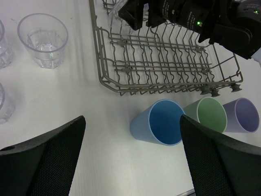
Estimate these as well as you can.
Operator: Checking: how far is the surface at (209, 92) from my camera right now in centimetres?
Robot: around 42 centimetres
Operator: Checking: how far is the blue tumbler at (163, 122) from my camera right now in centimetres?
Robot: around 37 centimetres
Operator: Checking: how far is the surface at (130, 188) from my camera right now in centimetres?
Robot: around 36 centimetres
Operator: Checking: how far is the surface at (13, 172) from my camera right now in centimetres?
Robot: around 6 centimetres
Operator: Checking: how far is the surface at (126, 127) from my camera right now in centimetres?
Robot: around 40 centimetres
